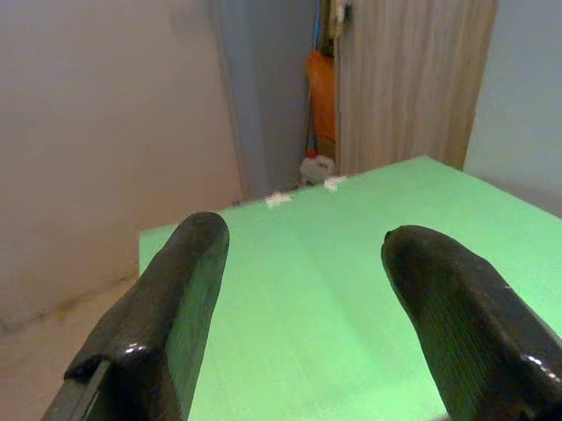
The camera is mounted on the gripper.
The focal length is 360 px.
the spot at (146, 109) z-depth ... 91.2 cm.
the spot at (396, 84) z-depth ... 81.6 cm.
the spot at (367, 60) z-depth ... 85.8 cm.
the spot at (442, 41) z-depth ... 69.6 cm.
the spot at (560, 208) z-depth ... 51.9 cm.
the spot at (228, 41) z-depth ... 95.8 cm.
